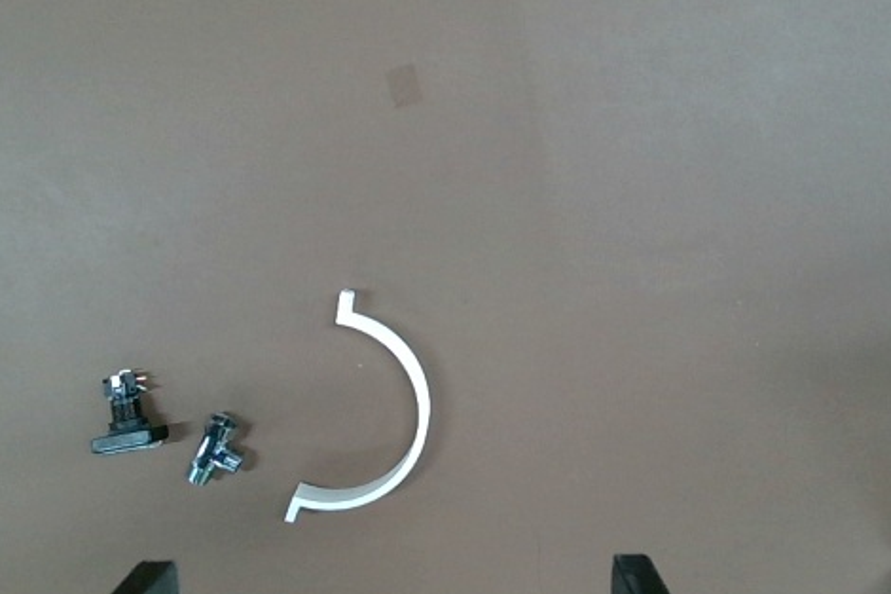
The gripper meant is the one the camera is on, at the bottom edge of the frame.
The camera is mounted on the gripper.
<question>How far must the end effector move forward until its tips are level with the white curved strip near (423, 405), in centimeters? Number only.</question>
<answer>41.7</answer>
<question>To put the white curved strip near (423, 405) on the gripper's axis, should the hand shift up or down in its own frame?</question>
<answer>down</answer>
